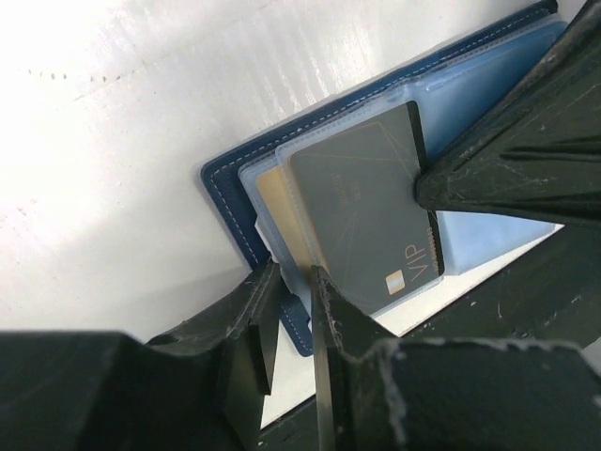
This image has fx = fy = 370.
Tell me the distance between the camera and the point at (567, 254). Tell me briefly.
I'd estimate 226 mm.
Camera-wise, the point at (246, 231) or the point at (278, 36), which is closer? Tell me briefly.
Pretty sure it's the point at (278, 36).
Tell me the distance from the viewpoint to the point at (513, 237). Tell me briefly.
180 mm from the camera.
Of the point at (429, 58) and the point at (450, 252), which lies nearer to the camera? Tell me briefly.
The point at (429, 58), I think.
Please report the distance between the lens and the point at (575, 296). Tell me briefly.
Approximately 246 mm.
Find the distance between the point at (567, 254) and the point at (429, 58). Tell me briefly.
They're about 164 mm apart.
